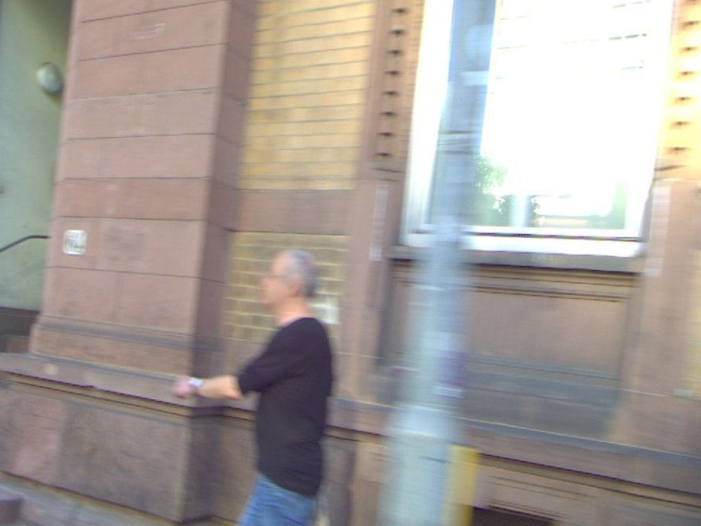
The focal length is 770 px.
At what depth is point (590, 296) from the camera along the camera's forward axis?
147 inches

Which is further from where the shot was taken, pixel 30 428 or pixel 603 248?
pixel 30 428

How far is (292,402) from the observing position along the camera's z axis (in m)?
2.90

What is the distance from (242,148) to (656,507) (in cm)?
277

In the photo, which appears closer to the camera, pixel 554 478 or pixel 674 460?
pixel 674 460

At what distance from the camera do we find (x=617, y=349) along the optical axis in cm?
367

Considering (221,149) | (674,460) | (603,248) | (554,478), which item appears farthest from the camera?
(221,149)

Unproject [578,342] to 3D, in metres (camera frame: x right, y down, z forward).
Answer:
(1.06, 0.37, 3.75)

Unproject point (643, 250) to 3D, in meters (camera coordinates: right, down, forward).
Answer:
(1.36, -0.04, 3.84)

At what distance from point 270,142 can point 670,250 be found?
2.15 meters

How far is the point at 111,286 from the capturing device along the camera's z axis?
442 centimetres

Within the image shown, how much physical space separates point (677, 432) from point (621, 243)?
0.91 metres

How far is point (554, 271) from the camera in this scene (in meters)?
3.77

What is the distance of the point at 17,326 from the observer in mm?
6456

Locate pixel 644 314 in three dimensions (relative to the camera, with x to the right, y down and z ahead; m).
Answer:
(1.28, 0.23, 3.56)

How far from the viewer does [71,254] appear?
4.62 metres

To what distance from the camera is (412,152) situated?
426cm

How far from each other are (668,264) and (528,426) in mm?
904

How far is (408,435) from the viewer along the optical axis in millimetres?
3777

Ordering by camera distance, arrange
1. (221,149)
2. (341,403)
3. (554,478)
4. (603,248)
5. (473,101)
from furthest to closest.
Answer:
(221,149)
(603,248)
(554,478)
(341,403)
(473,101)

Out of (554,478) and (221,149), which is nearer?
(554,478)

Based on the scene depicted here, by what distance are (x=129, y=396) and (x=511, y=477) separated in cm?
206

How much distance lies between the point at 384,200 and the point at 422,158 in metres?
0.38
